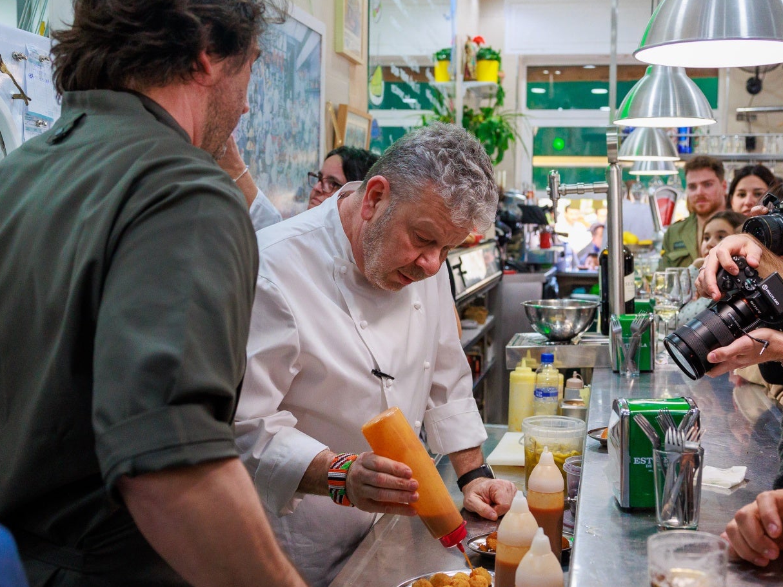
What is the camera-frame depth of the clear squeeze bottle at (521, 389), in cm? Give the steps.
Edges: (523, 357), (519, 431)
True size across the line of sight ≈ 23.3 cm
Apparent size = √((523 - 519)² + (431 - 357)²) = 74 px
Focal length ≈ 930 px
Depth = focal length · true size / apparent size = 930 · 23.3 / 74 = 292.8 cm
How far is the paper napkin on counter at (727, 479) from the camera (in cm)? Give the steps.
Edges: (702, 477), (743, 478)
True size across the line of sight ≈ 8.0 cm
Apparent size = √((743 - 702)² + (478 - 477)²) = 41 px
Depth = focal length · true size / apparent size = 930 · 8.0 / 41 = 181.5 cm
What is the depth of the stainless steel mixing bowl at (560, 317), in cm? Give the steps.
Edges: (523, 306), (598, 306)
True size across the line of sight ≈ 27.7 cm
Apparent size = 598 - 523 = 75 px
Depth = focal length · true size / apparent size = 930 · 27.7 / 75 = 343.5 cm
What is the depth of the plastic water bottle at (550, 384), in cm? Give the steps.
Edges: (551, 352), (541, 415)
True size across the line of sight ≈ 18.7 cm
Apparent size = √((551 - 541)² + (415 - 352)²) = 64 px
Depth = focal length · true size / apparent size = 930 · 18.7 / 64 = 271.7 cm
